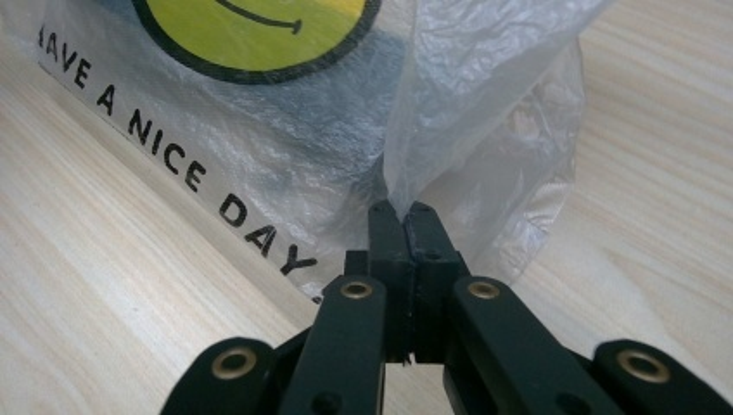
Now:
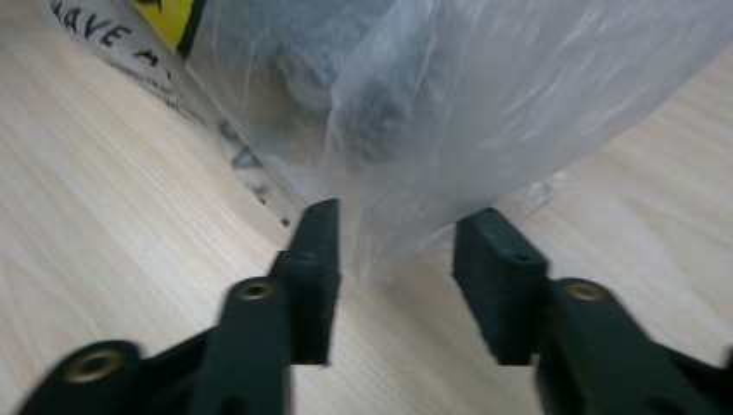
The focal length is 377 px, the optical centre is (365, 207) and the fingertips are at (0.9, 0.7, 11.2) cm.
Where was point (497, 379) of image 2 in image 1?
out of view
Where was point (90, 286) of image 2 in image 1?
[74, 350]
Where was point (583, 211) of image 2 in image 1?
[567, 262]
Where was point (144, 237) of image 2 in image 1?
[134, 296]
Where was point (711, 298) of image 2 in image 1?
[688, 343]
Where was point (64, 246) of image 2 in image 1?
[46, 307]
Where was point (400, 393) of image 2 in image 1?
out of view
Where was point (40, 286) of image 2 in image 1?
[17, 352]
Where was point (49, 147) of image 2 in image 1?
[33, 204]
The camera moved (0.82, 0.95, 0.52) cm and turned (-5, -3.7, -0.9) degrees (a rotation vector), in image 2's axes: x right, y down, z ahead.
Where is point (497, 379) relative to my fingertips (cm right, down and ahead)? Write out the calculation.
Match in image 1: out of view, so can't triangulate
Depth by eye ≈ 13.3 cm
Right of the camera = (x - centre x) * depth / focal length = (497 - 365) * 13.3 / 377 = 4.7 cm
Down from the camera = (y - centre y) * depth / focal length = (379 - 207) * 13.3 / 377 = 6.1 cm
From the fingertips = (right, down, depth) - fingertips = (4.7, 6.1, 13.3) - (0.9, 0.7, 11.2) = (3.8, 5.4, 2.1) cm
If I closed now, would that point be between the fingertips? no
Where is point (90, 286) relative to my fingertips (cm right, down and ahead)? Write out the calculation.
Match in image 1: (74, 350)
Lens distortion: small
Corrected for the turn = (74, 350) rotated by (5, 3.7, 0.9) degrees = (116, 304)
Shift in x = 116 - 90 = 26 px
Pixels from centre = 116 - 365 = -249 px
Depth = (focal length * move right - pixels from centre * move ahead) / shift = (377 * 0.82 - (-249) * 0.52) / 26 = (309.14 - (-129.48)) / 26 = 438.62 / 26 = 16.9 cm
Right of the camera ≈ -12.5 cm
Down from the camera ≈ 3.6 cm
From the fingertips = (right, down, depth) - fingertips = (-12.5, 3.6, 16.9) - (0.9, 0.7, 11.2) = (-13.4, 2.9, 5.7) cm
If I closed now, would that point be between the fingertips? no
